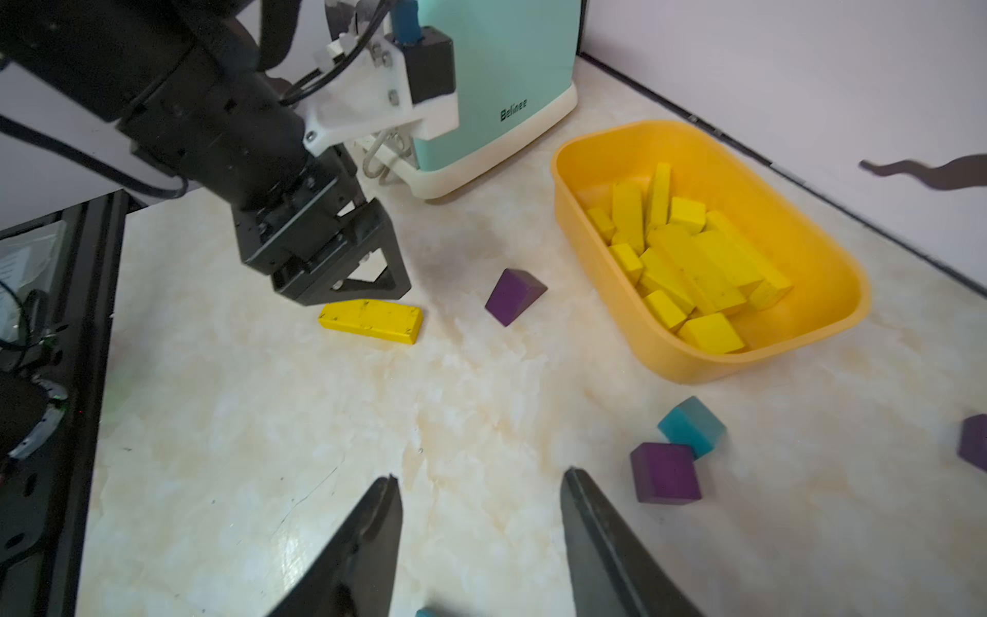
What's the left-right separation from the fingertips to the bar? Roughly is fine. Write numbers in words.
Answer:
left: ten centimetres
Estimate the camera's range to the teal cube at (692,427). Roughly is fine. Write numbers in words.
Answer:
twenty-two centimetres
How far off are the gripper fingertips from the orange tub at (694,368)? Roughly is fine. Write numbers in words.
Answer:
twenty centimetres
the purple cube at (664,473) less than 8 centimetres from the end effector fingertips
Answer:
no
Compute the lateral displacement of the teal cube at (692,427) from the center of the fingertips. Roughly is fine. Write numbers in words.
Answer:
right: thirteen centimetres
